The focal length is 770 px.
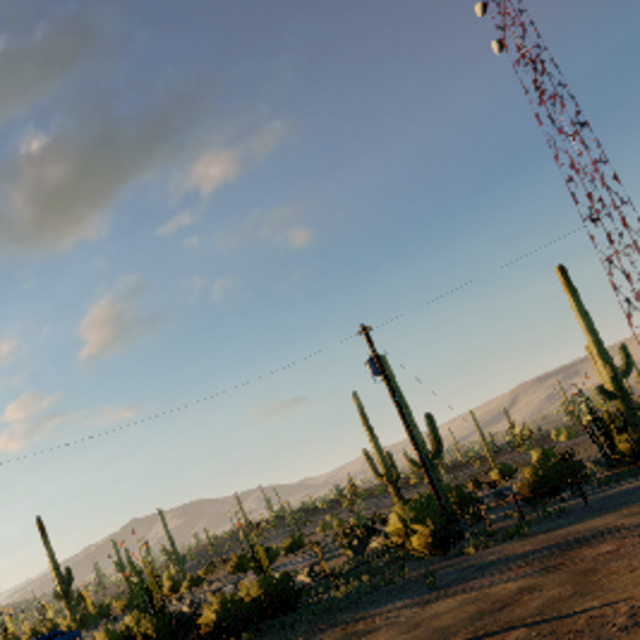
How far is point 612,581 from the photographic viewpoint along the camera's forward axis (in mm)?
13417

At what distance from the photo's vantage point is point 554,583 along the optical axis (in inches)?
588

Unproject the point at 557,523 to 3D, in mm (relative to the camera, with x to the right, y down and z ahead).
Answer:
(7086, 6528, 24282)

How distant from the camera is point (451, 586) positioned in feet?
61.9

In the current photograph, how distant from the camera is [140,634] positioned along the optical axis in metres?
26.6

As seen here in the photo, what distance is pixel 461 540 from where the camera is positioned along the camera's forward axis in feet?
90.9

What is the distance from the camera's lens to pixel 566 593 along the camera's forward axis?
1369 cm

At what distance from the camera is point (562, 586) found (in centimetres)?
1451

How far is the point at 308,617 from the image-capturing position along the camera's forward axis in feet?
67.9

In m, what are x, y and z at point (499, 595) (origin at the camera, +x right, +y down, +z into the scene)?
(3.56, 5.73, 15.60)

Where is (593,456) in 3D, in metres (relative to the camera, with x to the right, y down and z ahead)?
(19.09, 10.60, 58.19)

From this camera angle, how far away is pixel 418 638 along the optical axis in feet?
45.4
